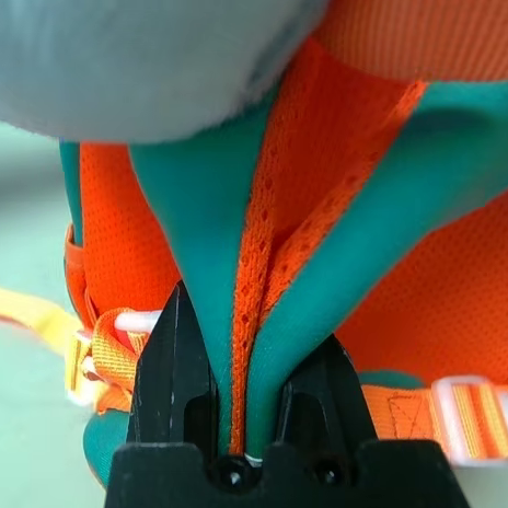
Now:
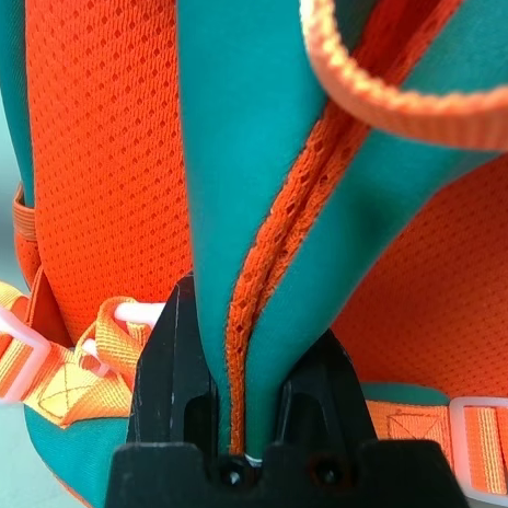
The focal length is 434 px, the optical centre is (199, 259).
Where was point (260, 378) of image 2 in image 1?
moved
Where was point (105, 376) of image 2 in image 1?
hidden
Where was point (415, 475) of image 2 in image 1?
on the gripper
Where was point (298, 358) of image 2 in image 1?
on the gripper
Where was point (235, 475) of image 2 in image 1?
on the gripper
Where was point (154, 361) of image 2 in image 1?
on the gripper
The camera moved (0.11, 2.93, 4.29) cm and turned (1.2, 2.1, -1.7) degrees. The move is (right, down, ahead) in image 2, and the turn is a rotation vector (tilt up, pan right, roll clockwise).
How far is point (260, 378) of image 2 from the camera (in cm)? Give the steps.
Same point in image 1: it moved, so can't triangulate
Estimated depth ≈ 8.2 cm
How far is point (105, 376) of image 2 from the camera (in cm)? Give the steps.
Same point in image 1: hidden, so can't triangulate
Estimated depth ≈ 13.7 cm
